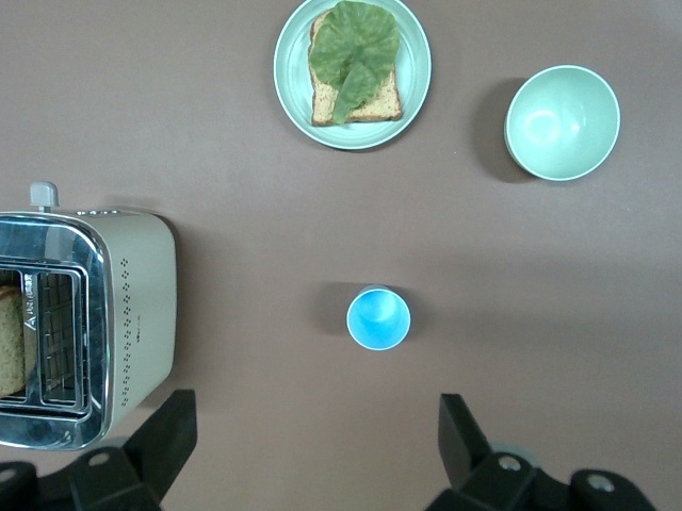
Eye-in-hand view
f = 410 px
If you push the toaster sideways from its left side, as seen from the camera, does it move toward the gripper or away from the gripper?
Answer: Toward the gripper
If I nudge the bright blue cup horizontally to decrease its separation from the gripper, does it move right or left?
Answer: Left
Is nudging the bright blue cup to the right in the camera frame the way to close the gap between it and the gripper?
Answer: No
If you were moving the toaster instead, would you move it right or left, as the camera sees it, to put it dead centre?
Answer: Right
